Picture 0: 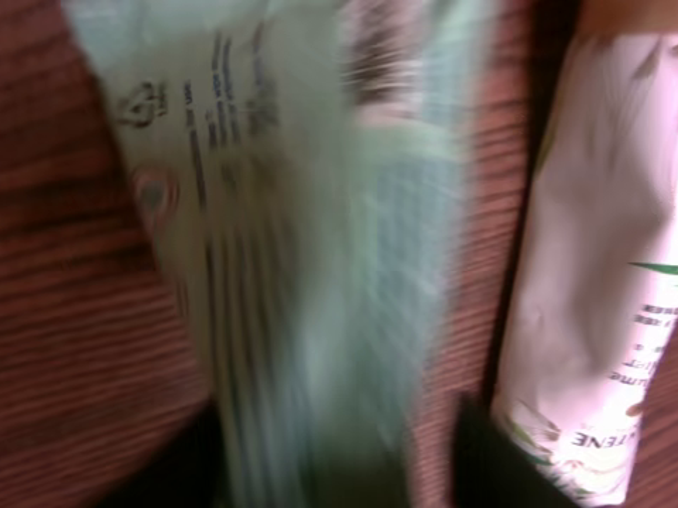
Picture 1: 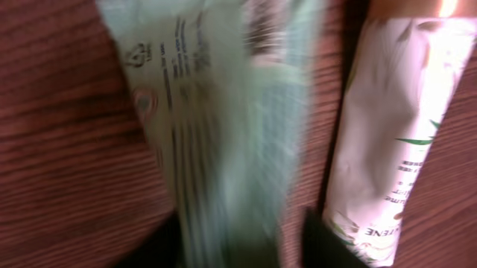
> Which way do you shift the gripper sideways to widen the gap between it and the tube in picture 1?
left
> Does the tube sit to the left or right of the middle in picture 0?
right
